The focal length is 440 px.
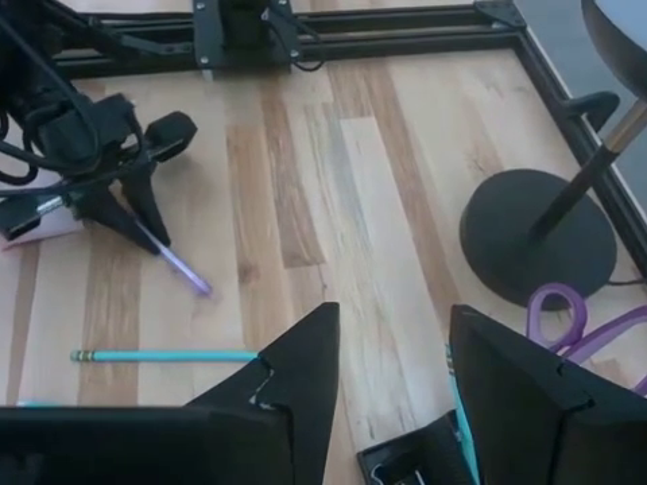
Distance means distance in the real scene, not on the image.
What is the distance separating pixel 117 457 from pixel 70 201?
39.9 centimetres

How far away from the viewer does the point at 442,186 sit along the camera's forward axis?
47.1cm

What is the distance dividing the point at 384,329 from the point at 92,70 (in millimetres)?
452

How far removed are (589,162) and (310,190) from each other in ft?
0.857

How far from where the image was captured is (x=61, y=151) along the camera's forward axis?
1.140 ft

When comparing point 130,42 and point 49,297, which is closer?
point 49,297

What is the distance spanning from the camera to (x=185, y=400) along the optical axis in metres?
0.359

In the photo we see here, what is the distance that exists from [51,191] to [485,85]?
0.497 metres

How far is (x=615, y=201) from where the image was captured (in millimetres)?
446

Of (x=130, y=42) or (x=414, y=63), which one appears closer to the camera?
(x=130, y=42)

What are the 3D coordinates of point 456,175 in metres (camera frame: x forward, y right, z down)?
(0.479, 0.149, -0.075)

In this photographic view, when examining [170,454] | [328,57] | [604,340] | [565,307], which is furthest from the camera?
[328,57]

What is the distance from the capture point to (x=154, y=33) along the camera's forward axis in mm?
557

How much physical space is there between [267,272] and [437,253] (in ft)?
0.550

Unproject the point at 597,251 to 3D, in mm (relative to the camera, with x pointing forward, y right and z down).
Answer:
(404, 267, 8)

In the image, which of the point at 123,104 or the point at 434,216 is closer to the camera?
the point at 123,104

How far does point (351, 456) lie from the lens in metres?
0.339

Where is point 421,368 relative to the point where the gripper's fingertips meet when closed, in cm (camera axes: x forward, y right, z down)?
(26.5, 6.7, 9.0)

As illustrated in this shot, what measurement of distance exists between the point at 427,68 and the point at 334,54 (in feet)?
0.404

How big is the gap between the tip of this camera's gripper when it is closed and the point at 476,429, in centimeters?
3.2

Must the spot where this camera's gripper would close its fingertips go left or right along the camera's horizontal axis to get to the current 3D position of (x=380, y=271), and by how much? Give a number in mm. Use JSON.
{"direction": "right", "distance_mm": 38}

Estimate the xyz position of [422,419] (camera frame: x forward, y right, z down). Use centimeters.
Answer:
(35.3, 8.2, 14.6)

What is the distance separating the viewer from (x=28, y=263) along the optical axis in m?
0.415

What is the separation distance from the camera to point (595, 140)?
48.9 cm

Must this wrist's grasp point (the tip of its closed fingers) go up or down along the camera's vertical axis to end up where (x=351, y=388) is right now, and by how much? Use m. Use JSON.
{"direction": "down", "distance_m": 0.104}

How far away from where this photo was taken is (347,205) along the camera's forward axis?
0.456m

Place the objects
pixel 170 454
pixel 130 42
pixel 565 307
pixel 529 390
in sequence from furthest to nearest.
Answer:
pixel 130 42 > pixel 565 307 > pixel 529 390 > pixel 170 454
